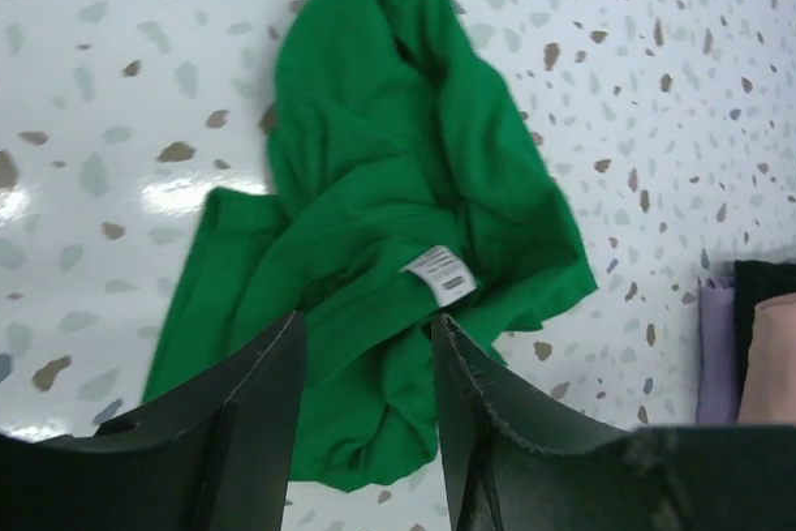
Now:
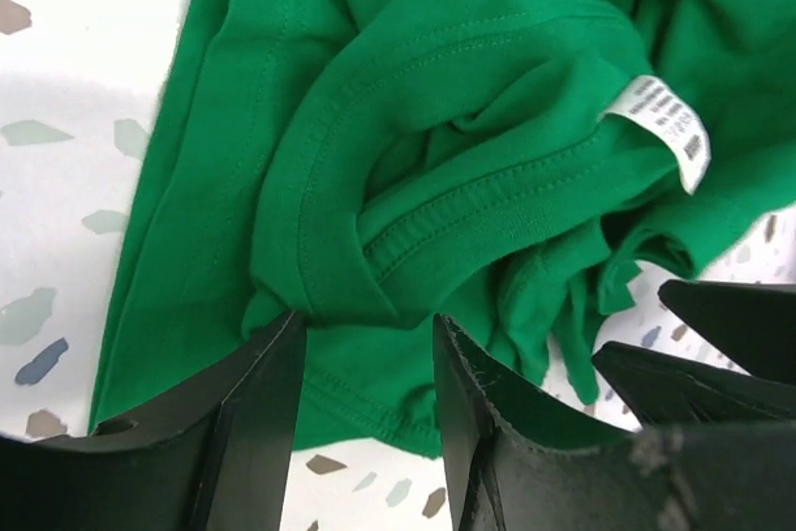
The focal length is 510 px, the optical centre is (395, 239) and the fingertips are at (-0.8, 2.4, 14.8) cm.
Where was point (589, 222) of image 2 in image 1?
[413, 328]
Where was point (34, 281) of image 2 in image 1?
[109, 365]
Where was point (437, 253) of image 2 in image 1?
[329, 349]
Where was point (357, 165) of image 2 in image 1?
[290, 298]
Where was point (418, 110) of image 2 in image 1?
[317, 268]
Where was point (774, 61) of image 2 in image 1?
[533, 231]
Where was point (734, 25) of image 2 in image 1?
[500, 214]
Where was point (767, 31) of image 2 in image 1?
[519, 217]
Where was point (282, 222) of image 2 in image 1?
[245, 331]
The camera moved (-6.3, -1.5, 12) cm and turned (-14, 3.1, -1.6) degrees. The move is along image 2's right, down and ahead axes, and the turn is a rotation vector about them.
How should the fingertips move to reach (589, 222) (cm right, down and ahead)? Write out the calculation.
Same point in image 1: (413, 328)
Lens distortion: small
Without the rotation = (413, 328) rotated by (14, -3.1, 1.6) degrees = (384, 202)
Shift in x = 384 − 589 = -205 px
Pixels from centre = 384 − 395 = -11 px
Depth = (focal length × move right − pixels from centre × move ahead) ÷ shift = (510 × (-6.3) − (-11) × 12) ÷ (-205) = (-3213 − (-132)) ÷ (-205) = -3081 ÷ (-205) = 15.0 cm
Right of the camera = (x − centre x) × depth ÷ focal length = (589 − 395) × 15.0 ÷ 510 = 5.7 cm
Down from the camera = (y − centre y) × depth ÷ focal length = (222 − 239) × 15.0 ÷ 510 = -0.5 cm
From the fingertips = (right, down, depth) − fingertips = (5.7, -0.5, 15.0) − (-0.8, 2.4, 14.8) = (6.5, -2.9, 0.2) cm
Between the fingers? no
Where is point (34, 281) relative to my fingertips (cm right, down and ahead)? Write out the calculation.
Same point in image 1: (109, 365)
Lens distortion: small
Without the rotation = (109, 365) rotated by (14, -3.1, 1.6) degrees = (79, 231)
Shift in y = 231 − 281 = -50 px
Pixels from centre = 231 − 239 = -8 px
Depth = (focal length × move down − pixels from centre × move ahead) ÷ shift = (510 × (-1.5) − (-8) × 12) ÷ (-50) = (-765 − (-96)) ÷ (-50) = -669 ÷ (-50) = 13.4 cm
Right of the camera = (x − centre x) × depth ÷ focal length = (34 − 395) × 13.4 ÷ 510 = -9.5 cm
Down from the camera = (y − centre y) × depth ÷ focal length = (281 − 239) × 13.4 ÷ 510 = 1.1 cm
From the fingertips = (right, down, depth) − fingertips = (-9.5, 1.1, 13.4) − (-0.8, 2.4, 14.8) = (-8.7, -1.3, -1.4) cm
Between the fingers? no
